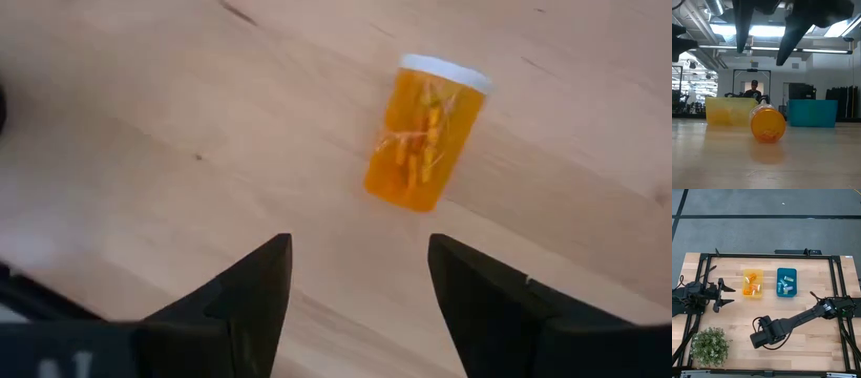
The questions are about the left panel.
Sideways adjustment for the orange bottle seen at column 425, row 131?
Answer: 3.1 centimetres to the right
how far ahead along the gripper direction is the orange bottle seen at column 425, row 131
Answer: 5.9 centimetres
